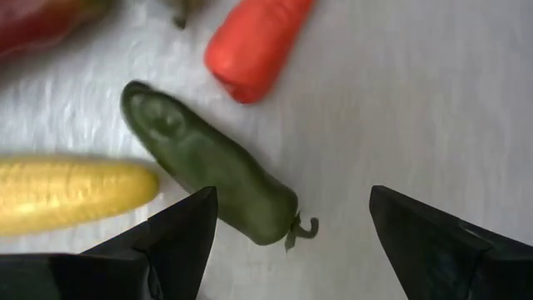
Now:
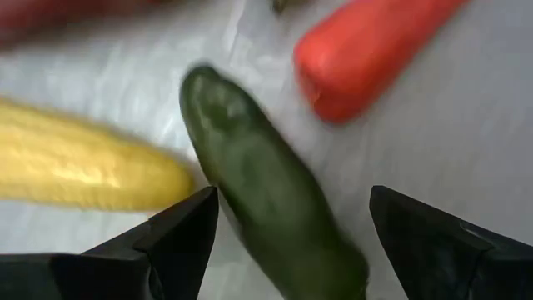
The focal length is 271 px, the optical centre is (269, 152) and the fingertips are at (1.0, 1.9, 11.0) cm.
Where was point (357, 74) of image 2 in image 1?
[254, 70]
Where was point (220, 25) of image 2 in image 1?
[136, 43]
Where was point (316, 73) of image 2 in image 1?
[225, 75]
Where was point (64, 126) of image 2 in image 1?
[31, 166]
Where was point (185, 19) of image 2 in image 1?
[101, 43]
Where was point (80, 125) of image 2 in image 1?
[45, 161]
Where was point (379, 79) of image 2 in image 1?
[271, 68]
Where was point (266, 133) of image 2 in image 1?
[200, 129]
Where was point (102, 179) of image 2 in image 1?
[84, 198]
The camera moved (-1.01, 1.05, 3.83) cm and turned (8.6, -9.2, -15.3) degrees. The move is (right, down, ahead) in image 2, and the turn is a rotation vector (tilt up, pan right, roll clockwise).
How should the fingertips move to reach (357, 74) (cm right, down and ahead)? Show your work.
In image 1: (254, 70)
Lens distortion: small
With the camera's turn undone = (254, 70) rotated by (-8.6, 9.2, 15.3) degrees = (313, 117)
Shift in x = 313 - 357 = -44 px
Pixels from centre = 313 - 269 = 44 px
Depth = (focal length * move right - pixels from centre * move ahead) / shift = (271 * (-1.01) - 44 * 3.83) / (-44) = (-273.71 - 168.52) / (-44) = -442.23 / (-44) = 10.1 cm
Right of the camera = (x - centre x) * depth / focal length = (357 - 269) * 10.1 / 271 = 3.3 cm
Down from the camera = (y - centre y) * depth / focal length = (74 - 152) * 10.1 / 271 = -2.9 cm
From the fingertips = (right, down, depth) - fingertips = (3.3, -2.9, 10.1) - (1.0, 1.9, 11.0) = (2.3, -4.8, -0.9) cm
Between the fingers? no
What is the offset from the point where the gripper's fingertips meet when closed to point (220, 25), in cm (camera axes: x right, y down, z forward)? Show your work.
In image 1: (136, 43)
Lens distortion: small
With the camera's turn undone = (136, 43) rotated by (-8.6, 9.2, 15.3) degrees = (216, 70)
Shift in y = 70 - 25 = 45 px
Pixels from centre = 70 - 152 = -82 px
Depth = (focal length * move down - pixels from centre * move ahead) / shift = (271 * 1.05 - (-82) * 3.83) / 45 = (284.55 - (-314.06)) / 45 = 598.61 / 45 = 13.3 cm
Right of the camera = (x - centre x) * depth / focal length = (220 - 269) * 13.3 / 271 = -2.4 cm
Down from the camera = (y - centre y) * depth / focal length = (25 - 152) * 13.3 / 271 = -6.2 cm
From the fingertips = (right, down, depth) - fingertips = (-2.4, -6.2, 13.3) - (1.0, 1.9, 11.0) = (-3.4, -8.1, 2.3) cm
Between the fingers? no
